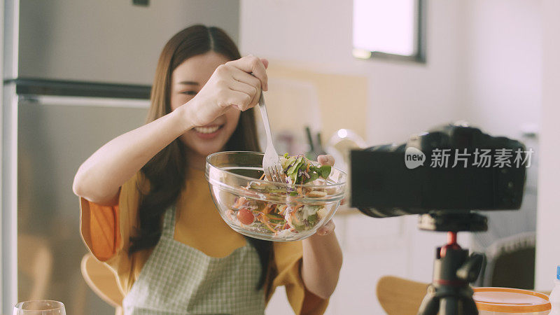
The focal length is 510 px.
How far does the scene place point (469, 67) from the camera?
11.3 ft

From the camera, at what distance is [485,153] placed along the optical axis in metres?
0.52

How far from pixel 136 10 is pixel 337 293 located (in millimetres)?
1436

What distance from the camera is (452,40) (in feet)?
11.2

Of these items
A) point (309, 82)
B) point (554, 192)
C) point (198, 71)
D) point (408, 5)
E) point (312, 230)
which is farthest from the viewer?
point (408, 5)

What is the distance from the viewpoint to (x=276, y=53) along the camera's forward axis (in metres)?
2.24

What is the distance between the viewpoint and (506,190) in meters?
0.53

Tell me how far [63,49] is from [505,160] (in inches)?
57.0

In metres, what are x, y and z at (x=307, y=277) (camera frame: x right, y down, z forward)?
(0.06, 0.25, 1.05)

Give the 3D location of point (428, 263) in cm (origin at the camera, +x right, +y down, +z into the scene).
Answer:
(77, 55, 264)

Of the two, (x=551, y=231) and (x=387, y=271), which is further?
(x=387, y=271)

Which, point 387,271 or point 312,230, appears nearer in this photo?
point 312,230

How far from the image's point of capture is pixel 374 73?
3.04 meters

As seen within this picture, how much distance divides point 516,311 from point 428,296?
0.17 meters

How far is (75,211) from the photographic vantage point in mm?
1621

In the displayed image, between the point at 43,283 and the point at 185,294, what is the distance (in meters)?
0.76

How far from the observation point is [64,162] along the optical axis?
1600 millimetres

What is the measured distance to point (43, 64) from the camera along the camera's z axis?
1.57 metres

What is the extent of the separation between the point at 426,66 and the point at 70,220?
246 cm

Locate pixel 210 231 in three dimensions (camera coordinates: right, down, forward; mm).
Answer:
(-157, 166, 1148)

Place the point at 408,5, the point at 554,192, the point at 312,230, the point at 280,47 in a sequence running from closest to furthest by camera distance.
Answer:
1. the point at 312,230
2. the point at 554,192
3. the point at 280,47
4. the point at 408,5

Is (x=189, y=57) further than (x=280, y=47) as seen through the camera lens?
No

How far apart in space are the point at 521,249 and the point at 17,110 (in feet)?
8.52
